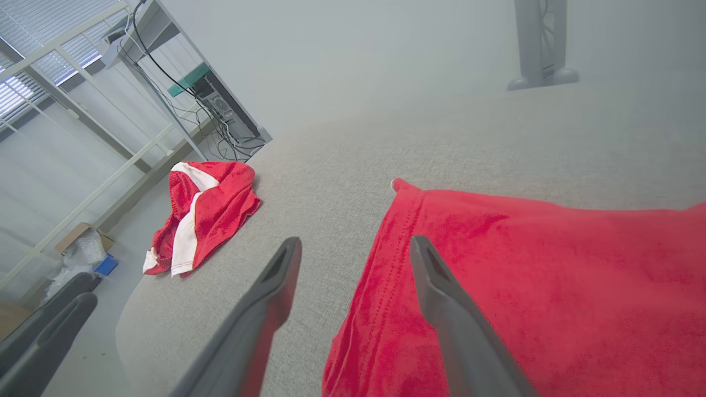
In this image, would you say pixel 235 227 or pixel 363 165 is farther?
pixel 235 227

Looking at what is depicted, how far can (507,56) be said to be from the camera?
0.496 meters

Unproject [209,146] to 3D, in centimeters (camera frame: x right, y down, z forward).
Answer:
(-119.0, -61.3, 223.8)

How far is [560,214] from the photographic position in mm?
141

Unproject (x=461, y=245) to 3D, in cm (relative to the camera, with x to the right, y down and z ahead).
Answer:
(6.1, 1.4, 15.3)

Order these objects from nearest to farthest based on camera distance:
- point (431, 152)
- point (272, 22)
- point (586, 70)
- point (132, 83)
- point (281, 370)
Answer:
1. point (281, 370)
2. point (431, 152)
3. point (586, 70)
4. point (272, 22)
5. point (132, 83)

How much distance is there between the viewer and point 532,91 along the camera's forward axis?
10.66 inches

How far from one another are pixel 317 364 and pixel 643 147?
264 mm

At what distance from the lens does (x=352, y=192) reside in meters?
0.288

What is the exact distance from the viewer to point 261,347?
68 millimetres

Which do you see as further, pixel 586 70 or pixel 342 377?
pixel 586 70

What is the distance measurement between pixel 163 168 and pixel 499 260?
111.38 inches

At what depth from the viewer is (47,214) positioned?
1.828 m

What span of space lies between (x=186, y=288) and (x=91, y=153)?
2.447 metres

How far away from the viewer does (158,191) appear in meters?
2.260

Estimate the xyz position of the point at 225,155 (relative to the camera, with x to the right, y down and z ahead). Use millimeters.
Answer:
(-911, -467, 1940)

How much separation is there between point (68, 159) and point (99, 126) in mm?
315

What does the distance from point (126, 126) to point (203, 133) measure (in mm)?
551

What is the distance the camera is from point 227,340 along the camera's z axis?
0.204 ft

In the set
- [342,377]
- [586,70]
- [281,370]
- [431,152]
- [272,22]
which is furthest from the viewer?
[272,22]

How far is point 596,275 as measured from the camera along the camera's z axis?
115 millimetres

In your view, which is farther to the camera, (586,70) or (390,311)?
(586,70)

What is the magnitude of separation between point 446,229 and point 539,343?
0.228 feet
